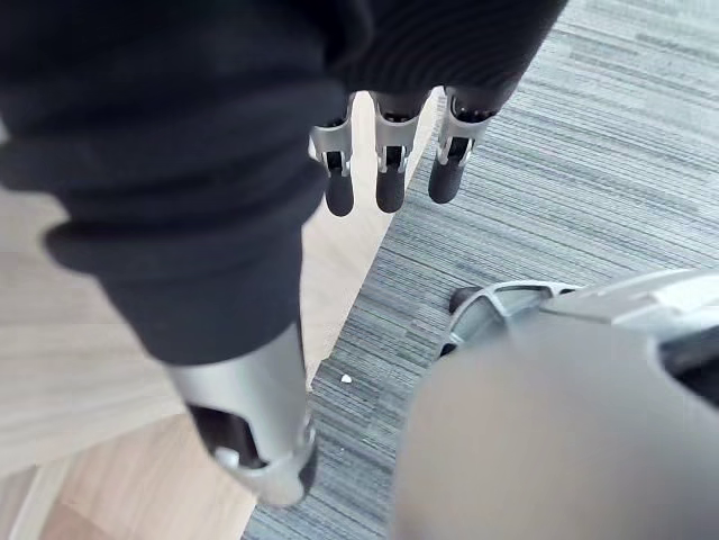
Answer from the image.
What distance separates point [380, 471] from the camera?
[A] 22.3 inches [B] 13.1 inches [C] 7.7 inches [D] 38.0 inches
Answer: [A] 22.3 inches
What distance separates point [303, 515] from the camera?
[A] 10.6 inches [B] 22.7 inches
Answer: [B] 22.7 inches
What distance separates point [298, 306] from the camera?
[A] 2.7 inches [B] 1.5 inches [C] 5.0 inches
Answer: [A] 2.7 inches
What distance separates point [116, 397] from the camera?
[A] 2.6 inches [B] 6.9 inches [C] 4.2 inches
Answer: [B] 6.9 inches
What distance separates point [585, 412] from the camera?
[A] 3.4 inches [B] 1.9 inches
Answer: [A] 3.4 inches
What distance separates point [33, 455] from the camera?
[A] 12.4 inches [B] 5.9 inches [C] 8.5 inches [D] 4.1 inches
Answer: [B] 5.9 inches
